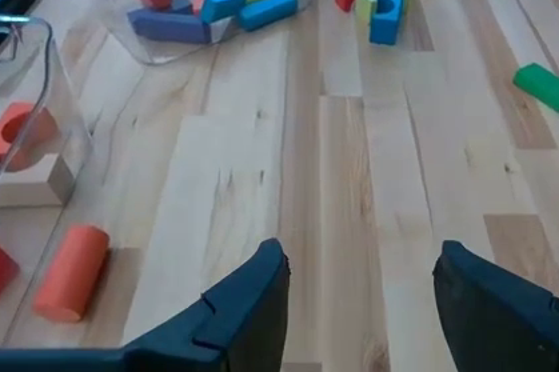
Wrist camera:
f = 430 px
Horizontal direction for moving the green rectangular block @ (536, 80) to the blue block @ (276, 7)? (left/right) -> left
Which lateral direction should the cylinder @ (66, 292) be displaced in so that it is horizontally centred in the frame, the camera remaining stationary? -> right
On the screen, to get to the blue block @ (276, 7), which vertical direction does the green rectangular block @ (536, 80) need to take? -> up
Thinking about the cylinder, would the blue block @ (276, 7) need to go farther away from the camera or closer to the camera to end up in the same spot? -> closer
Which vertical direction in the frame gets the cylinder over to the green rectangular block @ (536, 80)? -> up
